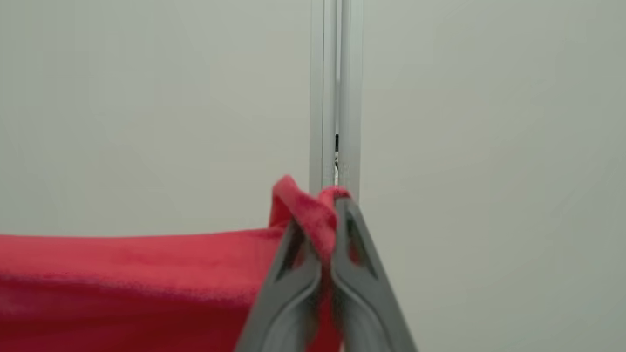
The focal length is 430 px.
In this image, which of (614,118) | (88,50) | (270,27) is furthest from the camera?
(88,50)

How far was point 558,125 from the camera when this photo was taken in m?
0.52

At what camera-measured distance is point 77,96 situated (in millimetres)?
693

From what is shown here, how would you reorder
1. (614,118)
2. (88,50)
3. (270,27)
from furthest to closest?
1. (88,50)
2. (270,27)
3. (614,118)

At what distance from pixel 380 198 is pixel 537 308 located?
239 millimetres

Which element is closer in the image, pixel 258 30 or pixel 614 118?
pixel 614 118

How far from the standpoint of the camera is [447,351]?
0.56 m

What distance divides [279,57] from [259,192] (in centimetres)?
19.6

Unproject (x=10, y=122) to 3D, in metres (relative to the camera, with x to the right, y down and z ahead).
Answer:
(-0.510, -0.091, 0.726)

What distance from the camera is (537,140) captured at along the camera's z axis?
52.8 centimetres

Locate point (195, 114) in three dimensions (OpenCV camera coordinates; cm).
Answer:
(-17.5, -9.2, 64.5)

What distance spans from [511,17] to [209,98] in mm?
425

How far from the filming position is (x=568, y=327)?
1.697 feet

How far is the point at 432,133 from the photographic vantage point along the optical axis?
22.31 inches

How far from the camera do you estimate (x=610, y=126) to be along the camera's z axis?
50.2 cm

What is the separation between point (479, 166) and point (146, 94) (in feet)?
1.63

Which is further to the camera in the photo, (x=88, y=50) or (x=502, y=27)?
(x=88, y=50)

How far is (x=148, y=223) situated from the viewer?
669 mm

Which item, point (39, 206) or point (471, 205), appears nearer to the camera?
point (471, 205)

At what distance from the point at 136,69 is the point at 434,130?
457mm

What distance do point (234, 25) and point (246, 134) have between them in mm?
159

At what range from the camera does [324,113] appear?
1.952ft

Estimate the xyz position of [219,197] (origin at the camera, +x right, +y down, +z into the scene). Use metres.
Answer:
(-0.139, 0.031, 0.640)
